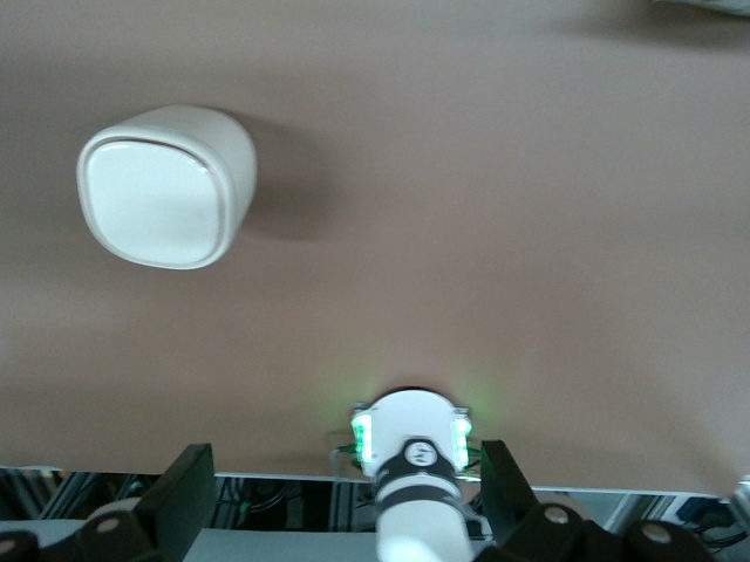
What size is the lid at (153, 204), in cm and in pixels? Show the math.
Actual size ~ 13.1 cm
Edge pixels: (82, 204), (229, 204)
Size in pixels = 229 - 82 = 147 px
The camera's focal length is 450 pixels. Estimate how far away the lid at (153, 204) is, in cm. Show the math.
Distance from the camera = focal length * actual size / size in pixels = 450 * 13.1 / 147 = 40.1 cm
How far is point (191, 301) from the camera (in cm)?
62.1
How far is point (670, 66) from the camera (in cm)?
46.8
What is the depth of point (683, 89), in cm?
48.0
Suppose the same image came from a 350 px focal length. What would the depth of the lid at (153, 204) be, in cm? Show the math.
Distance from the camera = focal length * actual size / size in pixels = 350 * 13.1 / 147 = 31.2 cm
